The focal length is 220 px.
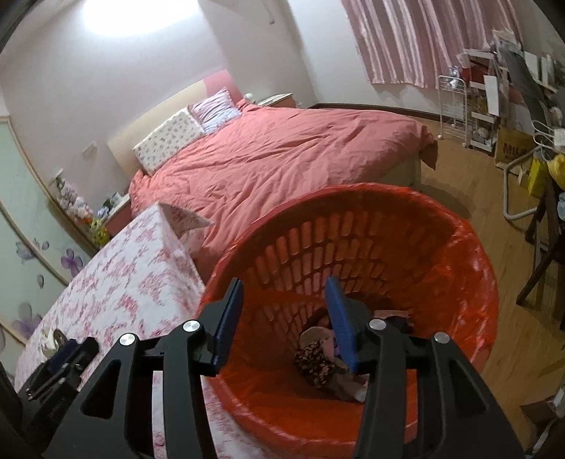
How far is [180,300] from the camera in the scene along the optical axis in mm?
229

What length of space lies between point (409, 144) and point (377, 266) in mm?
759

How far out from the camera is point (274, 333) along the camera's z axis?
0.942 feet

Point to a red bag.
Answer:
(482, 303)

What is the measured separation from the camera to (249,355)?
0.210 meters

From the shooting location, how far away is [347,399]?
24.7 centimetres

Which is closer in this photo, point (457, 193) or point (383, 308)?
point (383, 308)

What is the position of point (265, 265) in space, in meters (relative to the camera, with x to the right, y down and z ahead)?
(-0.022, 0.045, 0.283)

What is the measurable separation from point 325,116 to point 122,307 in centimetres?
128.9

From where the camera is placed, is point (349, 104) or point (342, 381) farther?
point (349, 104)

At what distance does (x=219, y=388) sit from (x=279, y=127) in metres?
1.396

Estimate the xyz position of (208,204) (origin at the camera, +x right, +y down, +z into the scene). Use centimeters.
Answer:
(-30.0, -10.2, 87.9)

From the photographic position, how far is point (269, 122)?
1455 mm

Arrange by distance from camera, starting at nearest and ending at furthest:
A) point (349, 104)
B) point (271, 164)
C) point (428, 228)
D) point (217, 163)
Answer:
1. point (428, 228)
2. point (271, 164)
3. point (217, 163)
4. point (349, 104)

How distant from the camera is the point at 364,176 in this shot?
721mm

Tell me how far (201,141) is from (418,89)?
211.5cm

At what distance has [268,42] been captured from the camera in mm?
2019

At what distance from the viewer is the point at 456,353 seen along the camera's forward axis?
2.07 inches
